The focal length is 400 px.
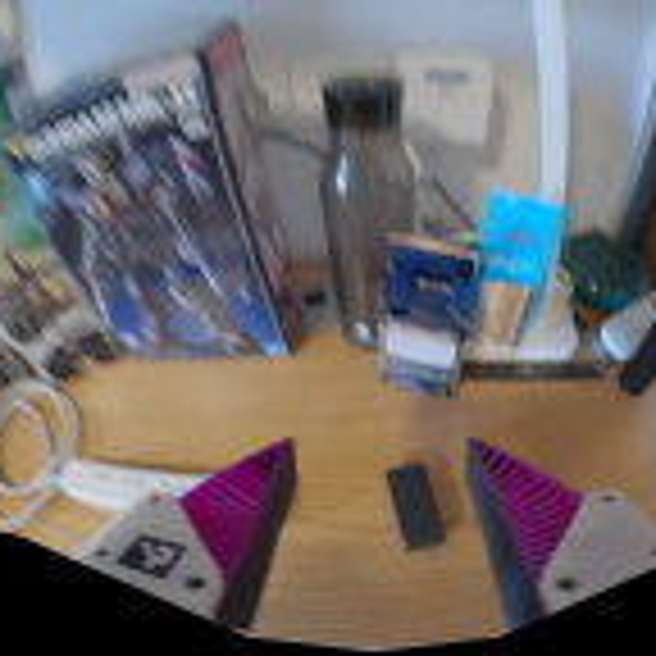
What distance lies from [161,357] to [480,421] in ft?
1.10

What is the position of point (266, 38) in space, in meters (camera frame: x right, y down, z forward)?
(-0.068, -0.273, 0.305)

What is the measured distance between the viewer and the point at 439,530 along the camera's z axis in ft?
0.81

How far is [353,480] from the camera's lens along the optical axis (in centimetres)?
32.1

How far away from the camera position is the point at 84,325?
381mm

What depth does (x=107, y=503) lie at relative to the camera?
0.30 m

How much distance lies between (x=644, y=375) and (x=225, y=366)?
0.43m

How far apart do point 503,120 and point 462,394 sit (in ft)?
0.96

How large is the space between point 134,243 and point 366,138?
192 mm

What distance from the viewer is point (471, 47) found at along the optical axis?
0.986 ft

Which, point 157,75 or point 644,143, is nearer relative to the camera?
point 157,75

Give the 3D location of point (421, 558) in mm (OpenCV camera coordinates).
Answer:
(67, 183, 269)

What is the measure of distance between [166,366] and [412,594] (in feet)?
1.10

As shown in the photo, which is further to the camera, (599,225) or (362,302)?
(599,225)

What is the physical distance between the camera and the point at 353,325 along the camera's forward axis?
0.38 meters

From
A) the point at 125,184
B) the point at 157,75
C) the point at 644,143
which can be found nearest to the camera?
the point at 157,75

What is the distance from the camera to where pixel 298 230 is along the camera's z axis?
475 mm

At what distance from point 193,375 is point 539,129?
470mm

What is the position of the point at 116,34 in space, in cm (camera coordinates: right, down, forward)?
(-23.9, -29.5, 28.3)

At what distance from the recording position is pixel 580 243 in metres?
0.41

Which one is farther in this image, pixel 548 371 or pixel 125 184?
pixel 548 371

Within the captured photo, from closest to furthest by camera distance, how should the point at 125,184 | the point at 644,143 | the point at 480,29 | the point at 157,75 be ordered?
the point at 157,75
the point at 125,184
the point at 480,29
the point at 644,143

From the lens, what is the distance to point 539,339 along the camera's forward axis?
35.1cm
